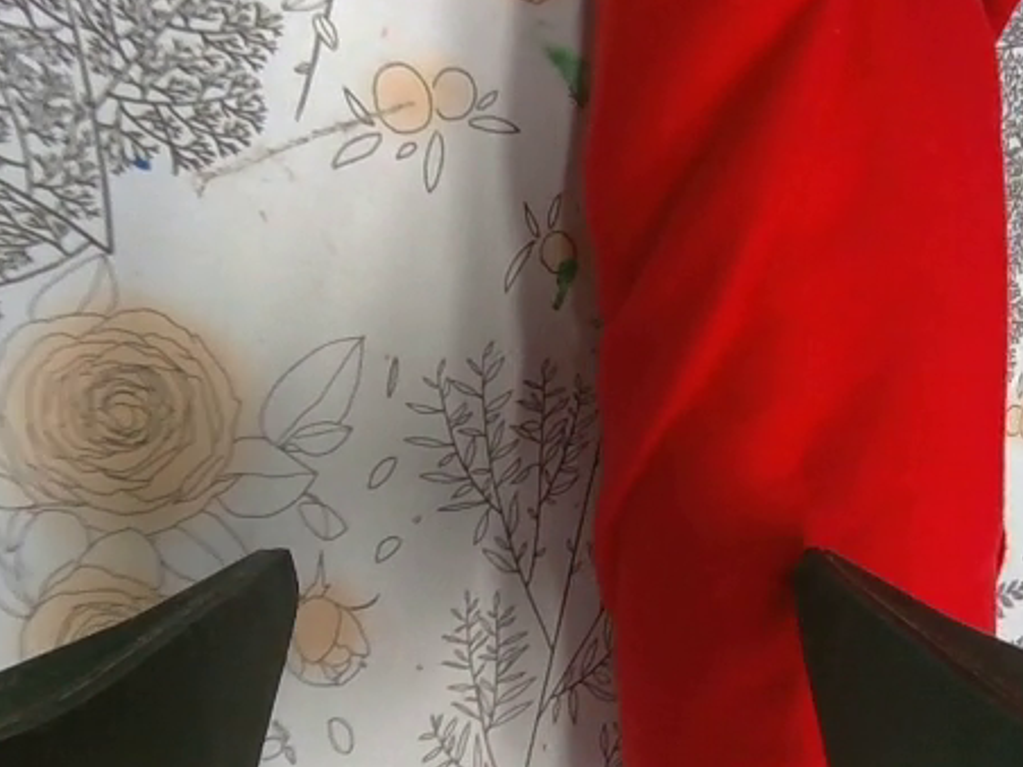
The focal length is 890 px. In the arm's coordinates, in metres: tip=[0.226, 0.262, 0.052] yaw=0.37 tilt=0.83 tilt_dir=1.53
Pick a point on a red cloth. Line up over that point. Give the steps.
Red cloth: pixel (793, 145)
Spot straight below the gripper: (471, 526)
Offset right in the picture ~ 0.038 m
Offset up in the picture ~ 0.069 m
Picture right, in the arm's axes = (cos(yaw), sin(yaw)) = (cos(0.37), sin(0.37)) = (0.932, 0.362)
Picture up, in the arm's axes = (-sin(yaw), cos(yaw)) = (-0.362, 0.932)
Move = offset right * picture right + offset up * picture up = 0.038 * (0.932, 0.362) + 0.069 * (-0.362, 0.932) = (0.010, 0.078) m
Target = tip + move = (0.226, 0.262) + (0.010, 0.078) = (0.236, 0.340) m
Length of the move = sqrt(0.010**2 + 0.078**2) = 0.079 m
Lined up already (within 0.02 m)? 0.079 >= 0.02, so no
